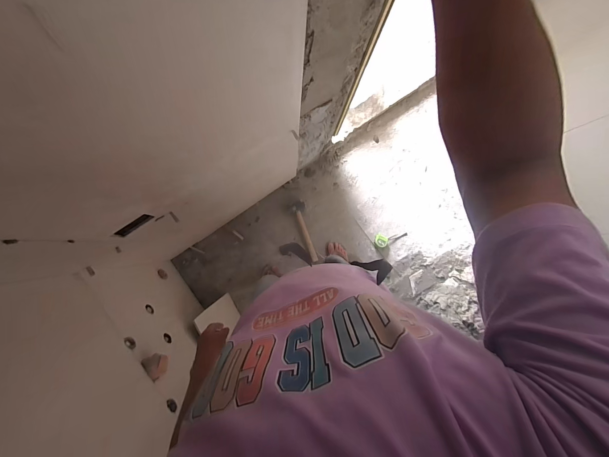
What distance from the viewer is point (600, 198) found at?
1.448 meters

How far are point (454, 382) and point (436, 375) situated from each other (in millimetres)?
11

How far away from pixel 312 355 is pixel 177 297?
96.9 centimetres

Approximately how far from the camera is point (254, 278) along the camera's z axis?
137.7 centimetres

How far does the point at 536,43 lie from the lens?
0.715 ft

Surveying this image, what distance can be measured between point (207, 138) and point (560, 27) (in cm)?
153.3

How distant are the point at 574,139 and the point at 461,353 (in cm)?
185.3

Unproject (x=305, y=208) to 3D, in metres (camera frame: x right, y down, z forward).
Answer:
(0.003, -0.103, 1.399)

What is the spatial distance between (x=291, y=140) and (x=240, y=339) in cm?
70.5

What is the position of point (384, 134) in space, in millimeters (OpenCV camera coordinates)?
(440, -516, 1472)

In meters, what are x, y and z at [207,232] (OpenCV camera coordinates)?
(-0.421, 0.017, 1.172)

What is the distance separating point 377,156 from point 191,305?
118.2cm

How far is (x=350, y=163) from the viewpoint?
1.451m

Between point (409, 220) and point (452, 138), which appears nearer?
point (452, 138)

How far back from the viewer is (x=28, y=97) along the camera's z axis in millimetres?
371

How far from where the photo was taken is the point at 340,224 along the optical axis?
1425 millimetres

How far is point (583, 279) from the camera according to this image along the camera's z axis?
0.172 metres

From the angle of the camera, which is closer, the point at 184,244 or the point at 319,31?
the point at 319,31

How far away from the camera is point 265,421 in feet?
0.609

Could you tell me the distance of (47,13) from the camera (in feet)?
1.126

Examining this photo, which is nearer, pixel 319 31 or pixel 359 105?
pixel 319 31

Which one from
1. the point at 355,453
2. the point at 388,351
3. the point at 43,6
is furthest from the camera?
the point at 43,6

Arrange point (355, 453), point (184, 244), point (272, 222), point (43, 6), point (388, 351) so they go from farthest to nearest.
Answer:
point (272, 222)
point (184, 244)
point (43, 6)
point (388, 351)
point (355, 453)
